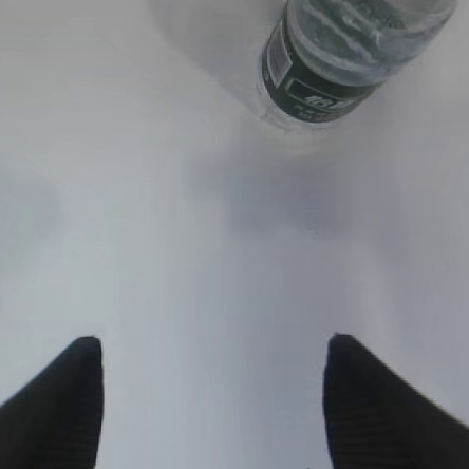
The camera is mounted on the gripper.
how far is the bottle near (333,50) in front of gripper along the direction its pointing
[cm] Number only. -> 10.9
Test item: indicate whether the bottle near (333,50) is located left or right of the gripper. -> right
